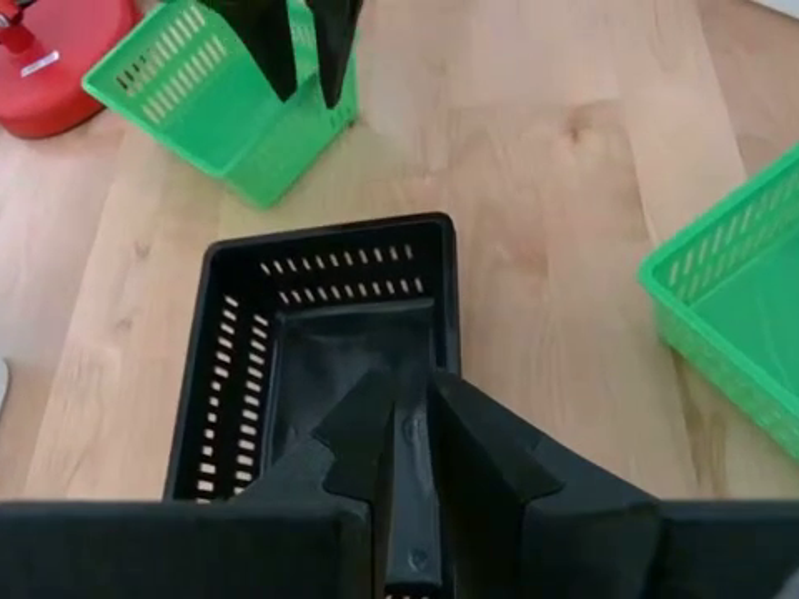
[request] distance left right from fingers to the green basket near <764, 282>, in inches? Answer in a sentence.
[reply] The lateral move that lines the hand up with the green basket near <764, 282> is 6.4 inches to the right.
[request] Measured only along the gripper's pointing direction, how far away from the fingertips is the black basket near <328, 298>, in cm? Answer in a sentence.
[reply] Only counting the approach direction, the black basket near <328, 298> is forward of the fingertip plane by 15.9 centimetres.
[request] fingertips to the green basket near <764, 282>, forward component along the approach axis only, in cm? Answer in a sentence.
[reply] Looking down the gripper's axis, the fingertips are behind the green basket near <764, 282> by 12.3 centimetres.
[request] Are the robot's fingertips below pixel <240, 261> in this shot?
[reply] Yes.
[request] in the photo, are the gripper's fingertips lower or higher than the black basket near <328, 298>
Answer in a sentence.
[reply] The gripper's fingertips are lower in the photo.
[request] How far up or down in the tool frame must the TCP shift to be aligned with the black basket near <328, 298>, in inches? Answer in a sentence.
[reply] The gripper's vertical error to the black basket near <328, 298>, expressed in its own frame, is 1.3 inches down.
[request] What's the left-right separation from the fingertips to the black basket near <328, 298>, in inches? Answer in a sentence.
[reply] The side offset from the fingertips to the black basket near <328, 298> works out to 1.1 inches to the left.
